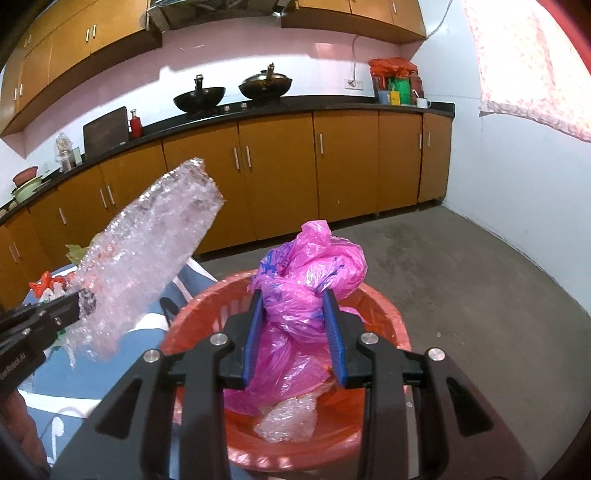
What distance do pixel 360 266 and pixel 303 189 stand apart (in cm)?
110.4

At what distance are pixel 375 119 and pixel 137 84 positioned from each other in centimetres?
162.5

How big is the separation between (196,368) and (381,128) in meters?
1.389

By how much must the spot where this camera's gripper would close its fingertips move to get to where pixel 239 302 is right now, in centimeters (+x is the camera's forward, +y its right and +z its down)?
(19.4, -8.3, 5.6)

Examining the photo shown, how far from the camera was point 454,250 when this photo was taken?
1.076m

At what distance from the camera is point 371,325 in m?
0.268

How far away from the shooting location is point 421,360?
6.4cm

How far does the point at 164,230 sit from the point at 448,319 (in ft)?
3.167

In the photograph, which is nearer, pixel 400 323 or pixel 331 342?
pixel 331 342

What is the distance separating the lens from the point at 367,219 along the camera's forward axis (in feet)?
4.814

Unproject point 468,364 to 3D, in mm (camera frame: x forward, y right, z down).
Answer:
(522, 601, 428)

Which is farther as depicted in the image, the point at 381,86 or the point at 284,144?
the point at 381,86

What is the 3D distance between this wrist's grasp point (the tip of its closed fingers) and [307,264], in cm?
2.4

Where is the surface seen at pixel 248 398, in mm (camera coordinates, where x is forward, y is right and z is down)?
(90, -22, 77)

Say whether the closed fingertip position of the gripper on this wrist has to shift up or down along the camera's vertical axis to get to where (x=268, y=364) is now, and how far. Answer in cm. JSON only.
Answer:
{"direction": "down", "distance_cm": 2.4}

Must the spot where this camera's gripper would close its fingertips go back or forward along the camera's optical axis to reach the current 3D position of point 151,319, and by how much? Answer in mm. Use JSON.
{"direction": "forward", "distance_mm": 121}

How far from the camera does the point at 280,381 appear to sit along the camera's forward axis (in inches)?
3.76

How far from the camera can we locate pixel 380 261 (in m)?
1.093

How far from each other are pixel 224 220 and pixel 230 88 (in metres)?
0.955

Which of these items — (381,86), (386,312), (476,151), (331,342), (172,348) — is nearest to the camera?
(331,342)

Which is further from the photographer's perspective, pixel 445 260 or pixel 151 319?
pixel 445 260

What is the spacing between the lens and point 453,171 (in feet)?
4.535

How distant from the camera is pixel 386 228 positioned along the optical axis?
1.364 meters

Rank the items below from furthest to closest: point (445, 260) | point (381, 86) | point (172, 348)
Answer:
point (381, 86), point (445, 260), point (172, 348)

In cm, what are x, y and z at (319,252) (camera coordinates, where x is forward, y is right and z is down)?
(13.3, 1.5, 0.7)

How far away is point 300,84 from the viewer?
1381 millimetres

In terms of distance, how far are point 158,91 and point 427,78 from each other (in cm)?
205.8
